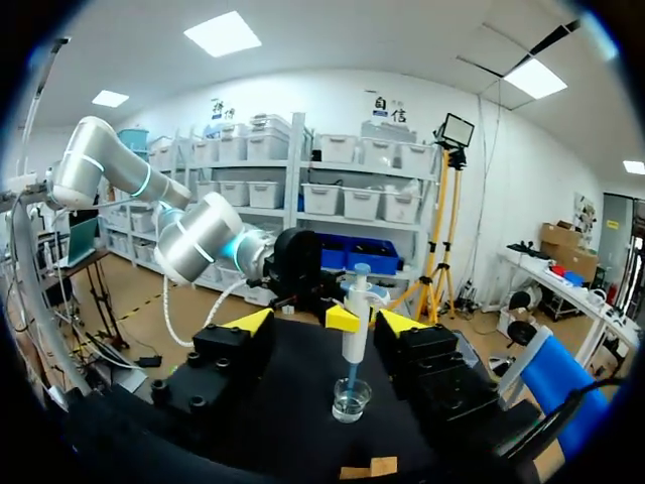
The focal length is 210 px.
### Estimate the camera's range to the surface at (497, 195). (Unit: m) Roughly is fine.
1.92 meters

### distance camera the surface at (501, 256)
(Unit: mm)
1724 millimeters

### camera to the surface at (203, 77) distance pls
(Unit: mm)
1848 millimeters

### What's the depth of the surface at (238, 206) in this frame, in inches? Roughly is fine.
72 inches

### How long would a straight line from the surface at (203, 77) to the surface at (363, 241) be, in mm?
2946 millimeters

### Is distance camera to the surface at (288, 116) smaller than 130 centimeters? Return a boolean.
False

